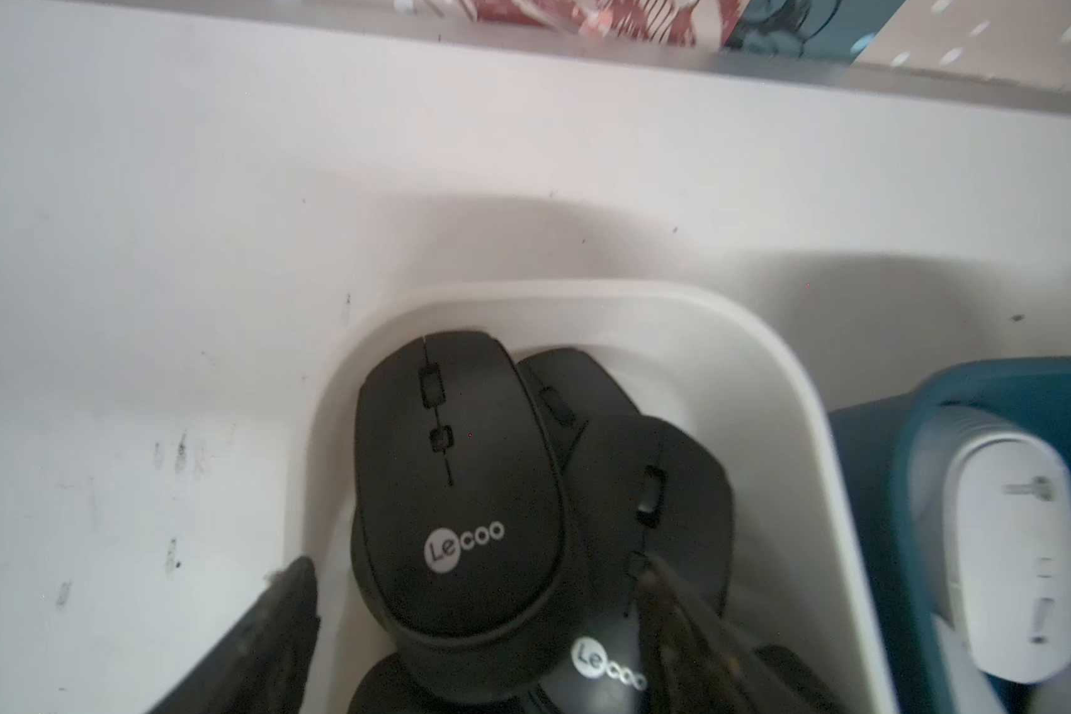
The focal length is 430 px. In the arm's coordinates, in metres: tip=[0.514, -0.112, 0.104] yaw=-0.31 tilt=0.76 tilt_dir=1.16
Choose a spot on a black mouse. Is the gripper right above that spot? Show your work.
Black mouse: pixel (466, 544)
Spot straight below the gripper: (471, 567)
Offset right in the picture: about 0.000 m
Offset up in the picture: about 0.004 m
Picture right, in the arm's axes = (cos(yaw), sin(yaw)) = (cos(-0.31), sin(-0.31)) = (0.952, -0.305)
Picture up, in the arm's axes = (-sin(yaw), cos(yaw)) = (0.305, 0.952)
Move = offset right * picture right + offset up * picture up = 0.000 * (0.952, -0.305) + 0.004 * (0.305, 0.952) = (0.001, 0.004) m
Target = tip + move = (0.514, -0.112) + (0.001, 0.004) = (0.515, -0.108) m
Distance to move = sqrt(0.001^2 + 0.004^2) = 0.004 m
Lined up (within 0.02 m)? 0.004 < 0.02, so yes
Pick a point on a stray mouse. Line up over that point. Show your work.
Stray mouse: pixel (572, 387)
Spot straight below the gripper: (471, 567)
Offset right in the picture: about 0.045 m
Offset up in the picture: about 0.051 m
Picture right, in the arm's axes = (cos(yaw), sin(yaw)) = (cos(-0.31), sin(-0.31)) = (0.952, -0.305)
Picture up, in the arm's axes = (-sin(yaw), cos(yaw)) = (0.305, 0.952)
Move = offset right * picture right + offset up * picture up = 0.045 * (0.952, -0.305) + 0.051 * (0.305, 0.952) = (0.058, 0.035) m
Target = tip + move = (0.514, -0.112) + (0.058, 0.035) = (0.572, -0.077) m
Distance to move = sqrt(0.058^2 + 0.035^2) = 0.068 m
Lined up before moving (within 0.02 m)? 0.068 >= 0.02, so no
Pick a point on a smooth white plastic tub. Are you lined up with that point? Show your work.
Smooth white plastic tub: pixel (706, 369)
Spot straight below the gripper: (471, 567)
Offset right in the picture: about 0.088 m
Offset up in the picture: about 0.053 m
Picture right, in the arm's axes = (cos(yaw), sin(yaw)) = (cos(-0.31), sin(-0.31)) = (0.952, -0.305)
Picture up, in the arm's axes = (-sin(yaw), cos(yaw)) = (0.305, 0.952)
Move = offset right * picture right + offset up * picture up = 0.088 * (0.952, -0.305) + 0.053 * (0.305, 0.952) = (0.100, 0.024) m
Target = tip + move = (0.514, -0.112) + (0.100, 0.024) = (0.614, -0.088) m
Distance to move = sqrt(0.100^2 + 0.024^2) = 0.103 m
Lined up (within 0.02 m)? 0.103 >= 0.02, so no
